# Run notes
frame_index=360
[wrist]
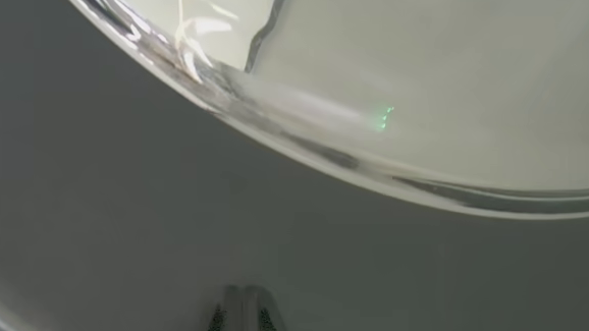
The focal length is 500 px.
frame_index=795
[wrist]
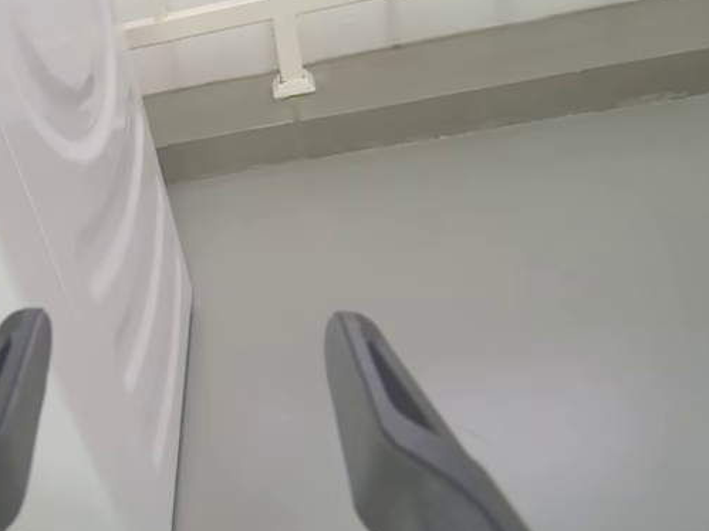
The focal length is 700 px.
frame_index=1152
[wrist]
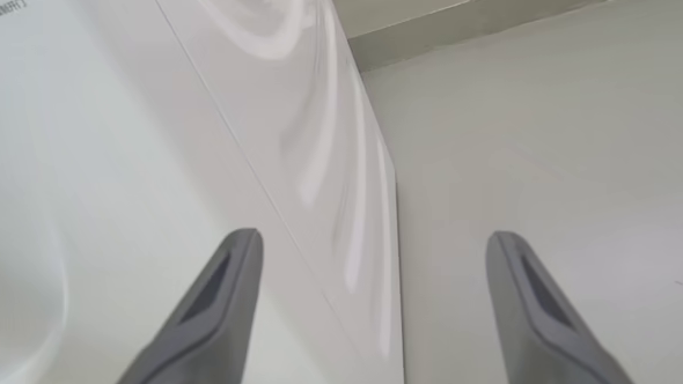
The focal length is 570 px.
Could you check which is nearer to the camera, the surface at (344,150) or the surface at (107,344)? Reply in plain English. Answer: From the camera's viewpoint, the closer of the surface at (344,150) and the surface at (107,344) is the surface at (107,344).
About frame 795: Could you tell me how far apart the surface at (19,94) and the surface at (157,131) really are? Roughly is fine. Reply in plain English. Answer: A string stretched from the surface at (19,94) to the surface at (157,131) would measure 859mm.
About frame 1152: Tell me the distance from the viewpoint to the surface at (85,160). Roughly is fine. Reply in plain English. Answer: The surface at (85,160) appears at a camera distance of 256mm.
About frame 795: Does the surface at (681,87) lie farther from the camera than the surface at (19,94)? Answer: yes
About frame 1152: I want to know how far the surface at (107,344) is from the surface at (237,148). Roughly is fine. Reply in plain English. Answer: The surface at (237,148) lies at a distance from the surface at (107,344) of about 148mm.
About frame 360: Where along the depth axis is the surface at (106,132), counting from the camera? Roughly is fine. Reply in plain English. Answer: Seen from the camera, the surface at (106,132) lies at a depth of 111mm.
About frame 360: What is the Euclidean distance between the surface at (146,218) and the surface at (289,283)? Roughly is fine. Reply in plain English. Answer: The distance of the surface at (146,218) from the surface at (289,283) is about 34mm.
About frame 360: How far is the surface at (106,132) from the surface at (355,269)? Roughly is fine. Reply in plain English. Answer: Measured in 3D, the distance from the surface at (106,132) to the surface at (355,269) is 64mm.
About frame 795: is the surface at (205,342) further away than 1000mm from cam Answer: no
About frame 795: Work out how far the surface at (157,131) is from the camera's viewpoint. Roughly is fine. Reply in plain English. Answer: The surface at (157,131) has a depth from the camera of 1217mm.
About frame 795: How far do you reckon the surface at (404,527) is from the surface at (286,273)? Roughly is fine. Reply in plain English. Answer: As the crow flies, the surface at (404,527) to the surface at (286,273) is 866mm.
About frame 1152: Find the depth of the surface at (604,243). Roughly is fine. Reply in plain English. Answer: Seen from the camera, the surface at (604,243) lies at a depth of 608mm.
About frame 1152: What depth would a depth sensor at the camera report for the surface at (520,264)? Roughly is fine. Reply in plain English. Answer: The camera's distance to the surface at (520,264) comes out to 94mm.
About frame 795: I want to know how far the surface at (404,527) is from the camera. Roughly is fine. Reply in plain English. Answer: Seen from the camera, the surface at (404,527) lies at a depth of 83mm.
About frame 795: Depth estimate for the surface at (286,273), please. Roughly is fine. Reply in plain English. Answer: The camera is separated from the surface at (286,273) by 944mm.
